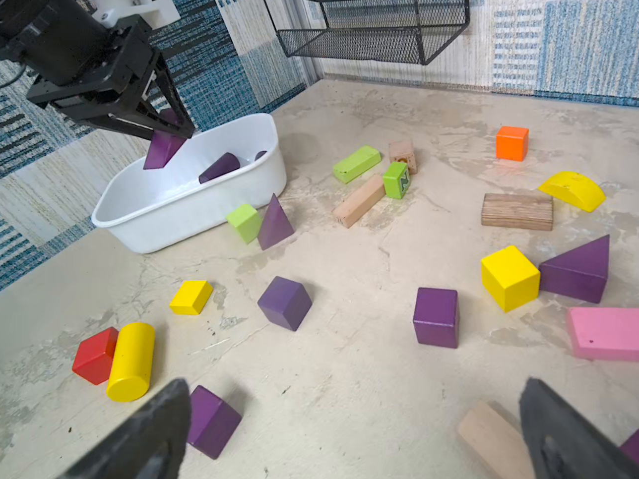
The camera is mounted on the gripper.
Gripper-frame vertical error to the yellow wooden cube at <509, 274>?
Down: 61 mm
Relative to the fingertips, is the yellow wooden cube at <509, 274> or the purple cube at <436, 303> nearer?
The purple cube
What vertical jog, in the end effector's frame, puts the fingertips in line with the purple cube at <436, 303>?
Down: 78 mm
